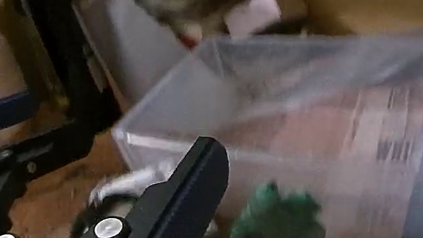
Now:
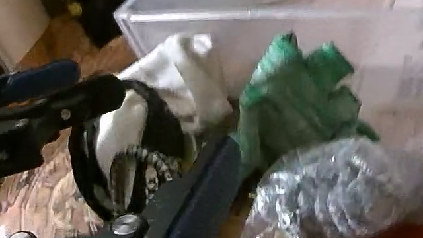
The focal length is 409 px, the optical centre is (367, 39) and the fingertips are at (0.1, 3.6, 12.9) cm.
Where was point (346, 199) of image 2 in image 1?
out of view
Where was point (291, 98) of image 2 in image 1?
[271, 229]
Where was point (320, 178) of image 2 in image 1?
out of view
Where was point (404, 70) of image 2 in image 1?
[362, 200]
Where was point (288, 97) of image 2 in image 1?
[269, 229]
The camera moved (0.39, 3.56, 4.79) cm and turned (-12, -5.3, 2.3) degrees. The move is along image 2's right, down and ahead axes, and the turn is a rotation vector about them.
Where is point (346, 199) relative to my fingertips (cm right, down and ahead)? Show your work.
Match in image 1: out of view, so can't triangulate
Depth by eye ≈ 13.3 cm
Right of the camera ≈ -0.7 cm
Down from the camera ≈ 5.5 cm
From the fingertips = (right, down, depth) − fingertips = (-0.7, 5.5, 13.3) − (0.1, 3.6, 12.9) = (-0.8, 1.9, 0.4) cm
If I closed now, would that point be between the fingertips? no
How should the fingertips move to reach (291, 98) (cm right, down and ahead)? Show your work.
Match in image 1: (271, 229)
Lens distortion: too large to triangulate
Depth by eye ≈ 17.6 cm
Right of the camera = (x − centre x) × depth ÷ focal length = (291 − 367) × 17.6 ÷ 409 = -3.3 cm
Down from the camera = (y − centre y) × depth ÷ focal length = (98 − 39) × 17.6 ÷ 409 = 2.5 cm
From the fingertips = (right, down, depth) − fingertips = (-3.3, 2.5, 17.6) − (0.1, 3.6, 12.9) = (-3.4, -1.1, 4.7) cm
If I closed now, would that point be between the fingertips? no
